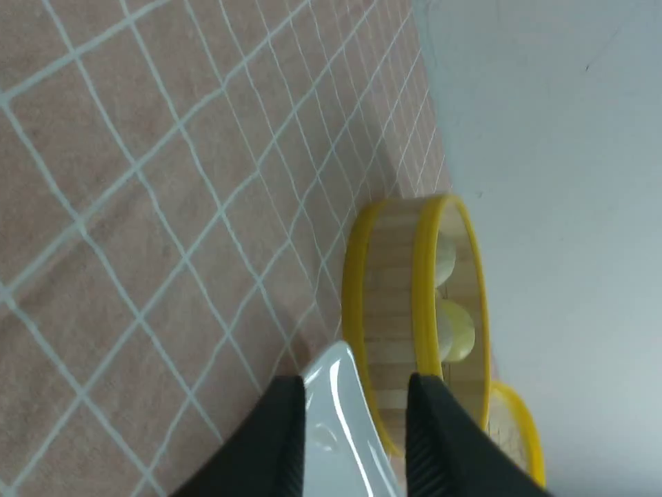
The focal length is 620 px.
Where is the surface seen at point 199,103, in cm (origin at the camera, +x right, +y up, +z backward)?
(-6.3, 7.0, -30.0)

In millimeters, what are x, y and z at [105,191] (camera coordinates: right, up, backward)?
(-85, 22, -238)

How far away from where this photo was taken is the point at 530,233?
84.7 centimetres

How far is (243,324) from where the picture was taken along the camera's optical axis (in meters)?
0.322

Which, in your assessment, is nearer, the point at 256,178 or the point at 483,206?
the point at 256,178

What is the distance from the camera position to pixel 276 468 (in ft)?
0.269

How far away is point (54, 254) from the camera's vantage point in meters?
0.214

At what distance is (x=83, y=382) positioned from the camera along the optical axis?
222 millimetres

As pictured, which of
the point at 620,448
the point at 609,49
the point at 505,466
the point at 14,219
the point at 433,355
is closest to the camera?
the point at 505,466

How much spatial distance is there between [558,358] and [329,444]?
69.9cm

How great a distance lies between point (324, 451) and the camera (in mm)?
382

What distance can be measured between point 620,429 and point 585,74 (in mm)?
642

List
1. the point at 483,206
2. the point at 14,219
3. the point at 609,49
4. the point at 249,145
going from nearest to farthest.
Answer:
the point at 14,219 → the point at 249,145 → the point at 609,49 → the point at 483,206

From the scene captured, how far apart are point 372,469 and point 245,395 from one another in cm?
15.4

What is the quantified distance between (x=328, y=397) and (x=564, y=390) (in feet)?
2.520

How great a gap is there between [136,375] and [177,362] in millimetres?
25

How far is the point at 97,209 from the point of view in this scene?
234 millimetres

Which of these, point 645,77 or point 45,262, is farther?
point 645,77

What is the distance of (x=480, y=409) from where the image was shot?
0.566m

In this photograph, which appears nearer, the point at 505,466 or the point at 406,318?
the point at 505,466

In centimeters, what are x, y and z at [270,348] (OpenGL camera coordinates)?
(-3.4, -5.6, -34.6)

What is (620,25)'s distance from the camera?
64.4cm

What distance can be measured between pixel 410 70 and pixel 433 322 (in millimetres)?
355
